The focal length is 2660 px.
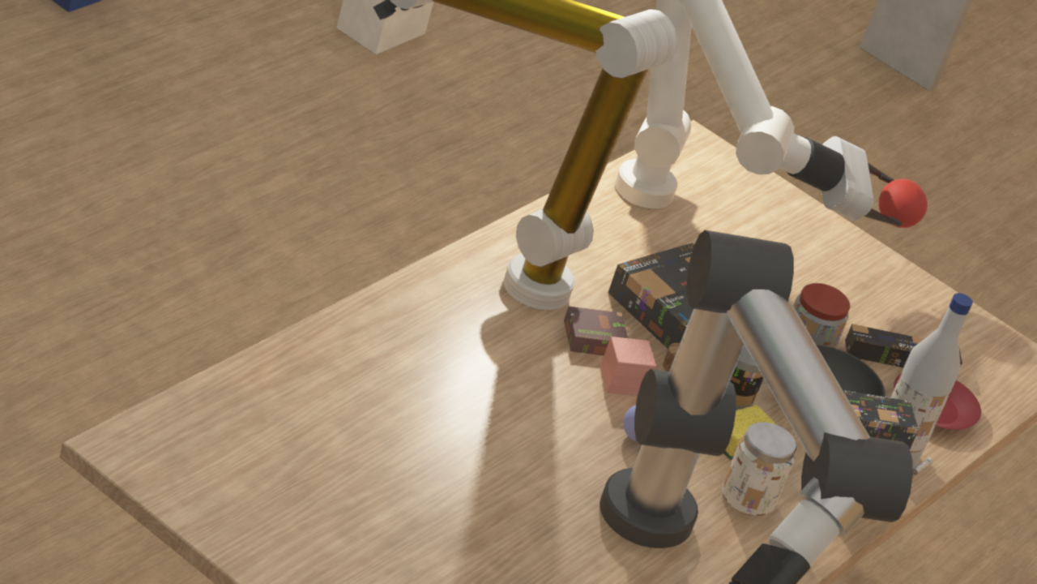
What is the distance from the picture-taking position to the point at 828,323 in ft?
13.397

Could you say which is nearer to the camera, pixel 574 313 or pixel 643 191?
pixel 574 313

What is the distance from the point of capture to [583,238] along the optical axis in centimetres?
402.1

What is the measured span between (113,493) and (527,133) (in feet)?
8.920

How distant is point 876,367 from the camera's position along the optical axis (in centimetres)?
416.1

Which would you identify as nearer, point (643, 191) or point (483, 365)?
point (483, 365)

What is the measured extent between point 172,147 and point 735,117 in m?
1.916

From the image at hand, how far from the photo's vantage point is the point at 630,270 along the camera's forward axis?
4.098 meters

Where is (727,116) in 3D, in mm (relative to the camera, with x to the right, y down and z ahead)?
(501, -421, 6389)

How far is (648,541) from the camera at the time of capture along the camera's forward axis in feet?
12.033

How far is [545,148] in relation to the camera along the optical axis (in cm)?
607.0

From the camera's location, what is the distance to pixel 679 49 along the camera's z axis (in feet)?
13.804

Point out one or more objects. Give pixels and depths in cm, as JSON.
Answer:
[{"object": "box", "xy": [592, 329], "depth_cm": 399.9}, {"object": "bottle", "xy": [932, 372], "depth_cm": 385.2}]

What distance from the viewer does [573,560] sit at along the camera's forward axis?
11.867ft

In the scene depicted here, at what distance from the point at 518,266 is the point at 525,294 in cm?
5.4

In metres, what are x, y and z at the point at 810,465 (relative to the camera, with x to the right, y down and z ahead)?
(0.374, 0.223, 3.409)

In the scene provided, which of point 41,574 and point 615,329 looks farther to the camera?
point 41,574

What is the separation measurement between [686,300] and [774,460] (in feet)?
1.386
